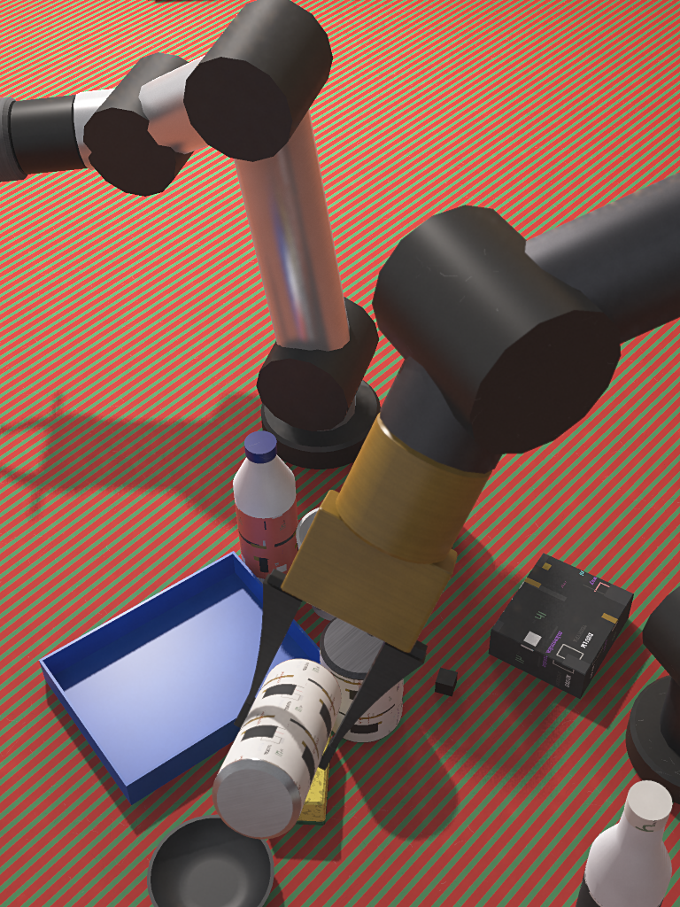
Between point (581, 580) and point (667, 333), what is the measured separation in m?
0.44

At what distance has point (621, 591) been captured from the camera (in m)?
1.24

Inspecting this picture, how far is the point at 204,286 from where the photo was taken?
163.7 centimetres

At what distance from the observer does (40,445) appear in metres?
1.45

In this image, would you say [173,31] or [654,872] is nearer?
[654,872]

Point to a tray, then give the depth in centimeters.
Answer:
(169, 675), 122.8 centimeters

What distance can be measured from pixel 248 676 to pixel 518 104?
3.504ft

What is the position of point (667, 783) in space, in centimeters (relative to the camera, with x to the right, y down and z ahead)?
(28.2, 28.5, 111.3)

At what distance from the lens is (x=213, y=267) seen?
1665 mm

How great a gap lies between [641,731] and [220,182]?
100.4 centimetres

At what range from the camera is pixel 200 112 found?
1134 millimetres

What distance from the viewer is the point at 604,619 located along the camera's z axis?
121.7 centimetres

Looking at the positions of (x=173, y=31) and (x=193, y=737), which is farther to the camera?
(x=173, y=31)

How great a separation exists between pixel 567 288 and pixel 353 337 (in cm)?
71.0

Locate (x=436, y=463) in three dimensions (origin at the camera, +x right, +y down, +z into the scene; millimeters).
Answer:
(52, 5, 691)

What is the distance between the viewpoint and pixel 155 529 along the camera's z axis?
4.457 ft

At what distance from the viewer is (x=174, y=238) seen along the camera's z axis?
170.8 centimetres

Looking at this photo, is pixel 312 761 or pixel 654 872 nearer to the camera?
pixel 312 761

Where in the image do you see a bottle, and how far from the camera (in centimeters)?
(266, 507), 121.3 centimeters
